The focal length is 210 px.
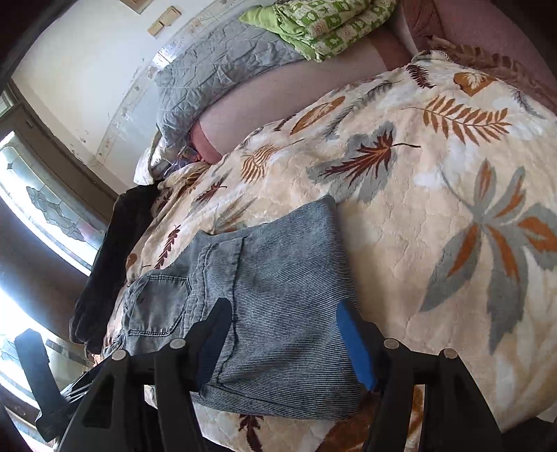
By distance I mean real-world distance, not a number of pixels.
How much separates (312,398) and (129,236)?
79.2cm

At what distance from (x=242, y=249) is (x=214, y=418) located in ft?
0.617

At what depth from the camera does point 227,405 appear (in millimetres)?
134

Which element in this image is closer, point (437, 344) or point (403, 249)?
point (437, 344)

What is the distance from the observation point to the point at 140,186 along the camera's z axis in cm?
78.5

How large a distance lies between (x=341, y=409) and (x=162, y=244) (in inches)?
21.03

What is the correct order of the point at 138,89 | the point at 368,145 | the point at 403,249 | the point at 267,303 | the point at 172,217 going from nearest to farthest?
the point at 403,249 → the point at 267,303 → the point at 368,145 → the point at 172,217 → the point at 138,89

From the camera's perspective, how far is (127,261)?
0.561m

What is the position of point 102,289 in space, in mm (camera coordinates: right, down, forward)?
(-585, 145, 504)

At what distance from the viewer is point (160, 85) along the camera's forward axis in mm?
585

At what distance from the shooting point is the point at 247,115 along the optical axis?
0.580 metres

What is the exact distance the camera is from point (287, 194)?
0.929 ft

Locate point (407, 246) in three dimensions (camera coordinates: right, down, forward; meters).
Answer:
(0.097, 0.002, 0.145)

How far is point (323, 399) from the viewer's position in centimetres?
10.3

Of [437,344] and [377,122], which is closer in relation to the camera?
[437,344]

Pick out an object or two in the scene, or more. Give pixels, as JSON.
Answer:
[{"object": "window", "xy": [45, 216]}]

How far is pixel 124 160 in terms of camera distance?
1021 mm

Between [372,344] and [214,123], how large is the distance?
0.752 m
